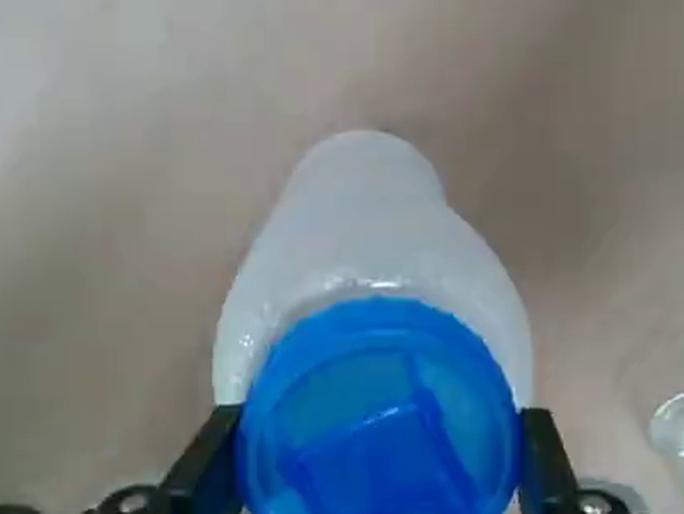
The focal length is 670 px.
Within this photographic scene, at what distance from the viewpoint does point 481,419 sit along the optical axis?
0.14 m

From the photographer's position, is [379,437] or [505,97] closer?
[379,437]

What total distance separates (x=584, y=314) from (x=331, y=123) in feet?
0.68

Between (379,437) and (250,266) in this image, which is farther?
(250,266)

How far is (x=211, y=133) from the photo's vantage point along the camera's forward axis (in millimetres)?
426

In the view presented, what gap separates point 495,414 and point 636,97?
1.018 ft

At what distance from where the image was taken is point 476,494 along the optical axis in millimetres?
138

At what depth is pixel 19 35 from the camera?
0.42 meters

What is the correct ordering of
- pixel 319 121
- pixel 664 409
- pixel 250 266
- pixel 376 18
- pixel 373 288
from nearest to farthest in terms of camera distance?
pixel 373 288 → pixel 250 266 → pixel 376 18 → pixel 319 121 → pixel 664 409

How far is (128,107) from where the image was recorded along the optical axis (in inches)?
16.83

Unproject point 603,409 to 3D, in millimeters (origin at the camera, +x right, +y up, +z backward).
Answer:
(182, -106, -452)

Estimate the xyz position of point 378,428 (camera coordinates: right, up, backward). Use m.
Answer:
(0.008, -0.034, -0.137)

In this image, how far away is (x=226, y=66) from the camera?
1.348 feet

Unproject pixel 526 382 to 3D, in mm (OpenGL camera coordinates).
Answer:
(48, -32, -170)

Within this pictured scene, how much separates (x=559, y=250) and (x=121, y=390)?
31.8 cm

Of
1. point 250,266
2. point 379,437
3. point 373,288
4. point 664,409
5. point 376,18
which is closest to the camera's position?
point 379,437

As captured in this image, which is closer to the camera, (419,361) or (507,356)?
(419,361)

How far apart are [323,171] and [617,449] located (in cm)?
31.0

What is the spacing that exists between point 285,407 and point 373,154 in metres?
0.21

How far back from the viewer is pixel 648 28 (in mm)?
369

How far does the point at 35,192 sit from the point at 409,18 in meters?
0.27

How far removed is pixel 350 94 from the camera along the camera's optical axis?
406mm

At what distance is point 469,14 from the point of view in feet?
1.25
